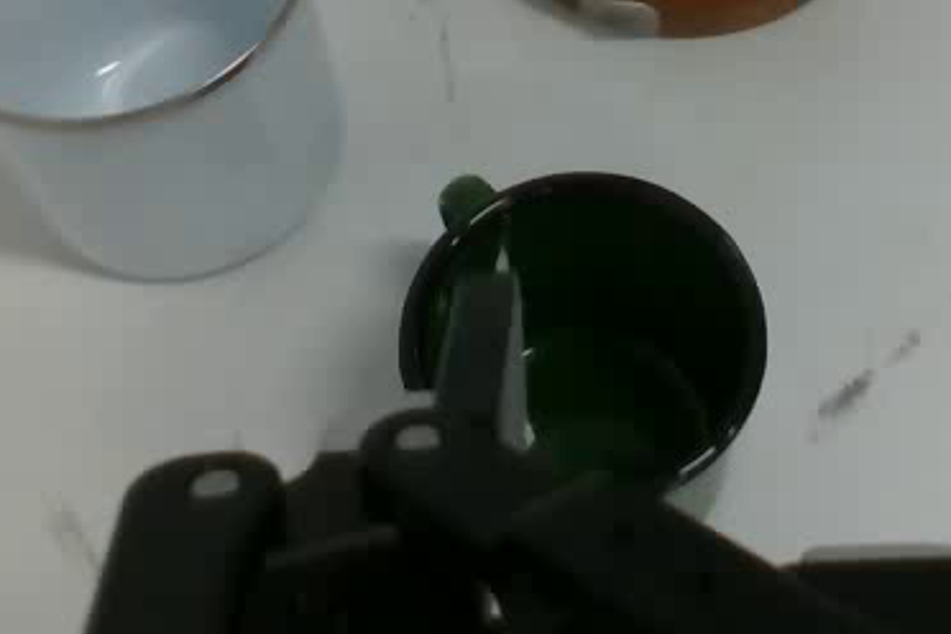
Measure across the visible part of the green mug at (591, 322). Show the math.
Actual size ≈ 9.0 cm
Opposite edges: (423, 265), (759, 380)
Apparent size = √((759 − 423)² + (380 − 265)²) = 355 px
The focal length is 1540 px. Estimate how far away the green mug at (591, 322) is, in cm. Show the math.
Distance = focal length × actual size ÷ apparent size = 1540 × 9.0 ÷ 355 = 39.0 cm
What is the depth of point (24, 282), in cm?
46.7
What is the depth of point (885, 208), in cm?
48.0
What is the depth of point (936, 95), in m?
0.503
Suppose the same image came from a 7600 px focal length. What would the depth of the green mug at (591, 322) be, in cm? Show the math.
Distance = focal length × actual size ÷ apparent size = 7600 × 9.0 ÷ 355 = 192.7 cm
